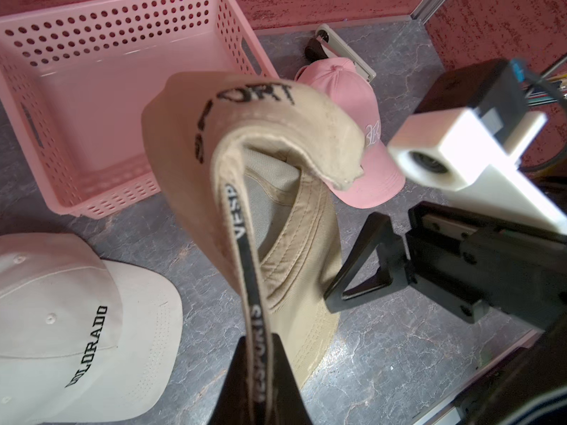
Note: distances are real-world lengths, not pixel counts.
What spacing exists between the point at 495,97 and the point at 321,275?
0.147m

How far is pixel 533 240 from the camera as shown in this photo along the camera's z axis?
0.137 metres

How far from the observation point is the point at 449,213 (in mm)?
175

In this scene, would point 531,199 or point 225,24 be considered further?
point 225,24

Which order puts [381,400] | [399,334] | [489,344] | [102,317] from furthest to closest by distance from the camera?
[489,344]
[399,334]
[381,400]
[102,317]

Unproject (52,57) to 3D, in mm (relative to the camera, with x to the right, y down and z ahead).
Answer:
(-345, -217, 320)

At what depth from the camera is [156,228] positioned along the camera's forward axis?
342 millimetres

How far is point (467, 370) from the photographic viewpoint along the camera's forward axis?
46.9 cm

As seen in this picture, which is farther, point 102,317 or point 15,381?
point 102,317

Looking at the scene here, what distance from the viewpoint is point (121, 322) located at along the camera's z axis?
0.284 m

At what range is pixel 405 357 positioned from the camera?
17.07 inches

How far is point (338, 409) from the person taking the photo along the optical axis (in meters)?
0.377

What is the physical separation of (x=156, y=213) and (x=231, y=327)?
0.644 ft

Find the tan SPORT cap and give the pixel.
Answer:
(253, 122)

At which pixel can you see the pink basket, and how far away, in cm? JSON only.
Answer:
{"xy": [106, 37], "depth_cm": 34.1}

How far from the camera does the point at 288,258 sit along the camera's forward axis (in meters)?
0.187

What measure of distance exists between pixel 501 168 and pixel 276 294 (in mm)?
134

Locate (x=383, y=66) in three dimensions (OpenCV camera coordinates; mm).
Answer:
(225, -316, 577)

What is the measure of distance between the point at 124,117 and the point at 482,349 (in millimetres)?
744
